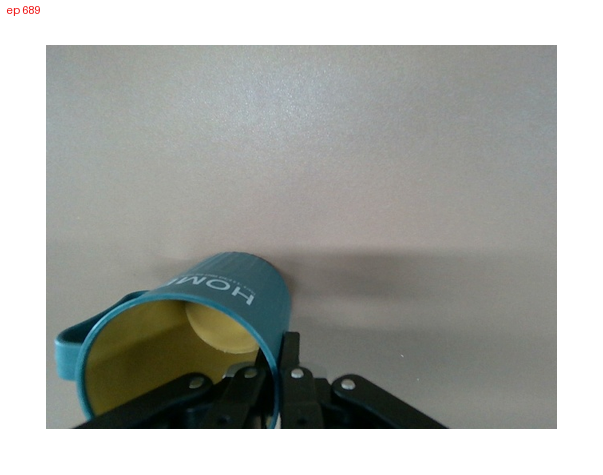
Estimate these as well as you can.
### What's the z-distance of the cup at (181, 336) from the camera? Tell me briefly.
It's roughly 20.2 cm from the lens.

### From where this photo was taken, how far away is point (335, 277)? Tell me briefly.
Somewhere near 21.1 cm.

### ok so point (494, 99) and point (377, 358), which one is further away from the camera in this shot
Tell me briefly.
I think point (377, 358).

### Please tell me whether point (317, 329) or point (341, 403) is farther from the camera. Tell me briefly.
Point (317, 329) is more distant.

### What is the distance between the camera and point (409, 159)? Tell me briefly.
Close to 19.5 cm.

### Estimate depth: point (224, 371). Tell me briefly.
I'd say 19.7 cm.

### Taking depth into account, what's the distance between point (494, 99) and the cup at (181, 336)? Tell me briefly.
approx 24.7 cm

